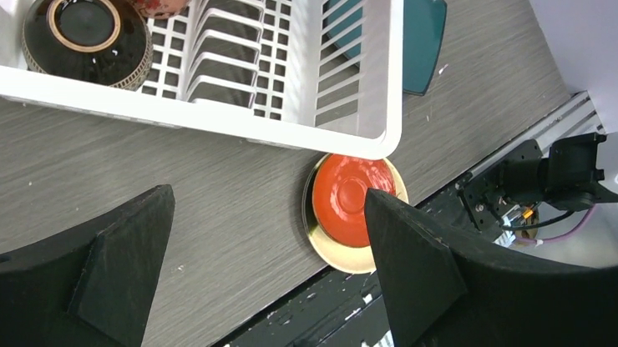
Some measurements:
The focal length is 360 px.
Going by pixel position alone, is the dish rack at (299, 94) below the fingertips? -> no
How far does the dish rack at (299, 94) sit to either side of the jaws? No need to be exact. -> right by 3 centimetres
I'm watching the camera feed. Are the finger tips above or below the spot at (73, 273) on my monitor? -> above
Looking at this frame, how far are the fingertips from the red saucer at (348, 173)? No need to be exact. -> 30 centimetres
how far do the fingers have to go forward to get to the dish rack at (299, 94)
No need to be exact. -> 24 centimetres
